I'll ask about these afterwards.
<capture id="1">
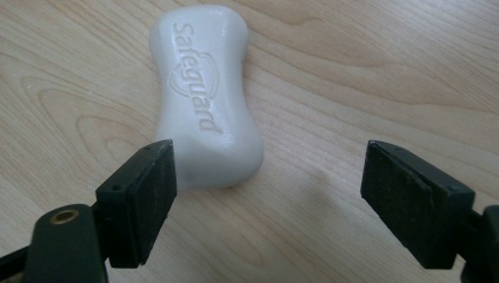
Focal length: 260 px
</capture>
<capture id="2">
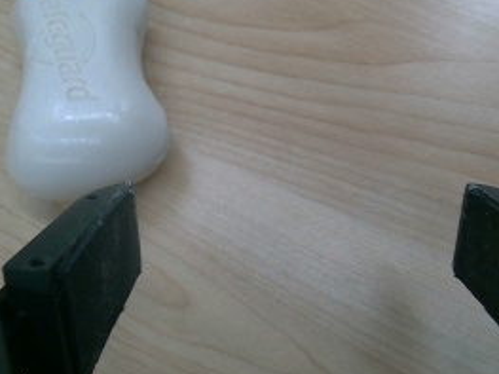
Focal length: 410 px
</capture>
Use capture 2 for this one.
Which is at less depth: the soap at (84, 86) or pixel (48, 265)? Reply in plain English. Pixel (48, 265) is nearer.
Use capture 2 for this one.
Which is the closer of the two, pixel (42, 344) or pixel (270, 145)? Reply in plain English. Pixel (42, 344), by the look of it.
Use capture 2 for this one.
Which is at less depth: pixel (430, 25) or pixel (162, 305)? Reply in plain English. Pixel (162, 305).
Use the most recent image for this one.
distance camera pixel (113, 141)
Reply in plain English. It's about 124 millimetres away.
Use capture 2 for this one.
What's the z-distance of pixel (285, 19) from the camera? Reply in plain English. I'd estimate 174 millimetres.
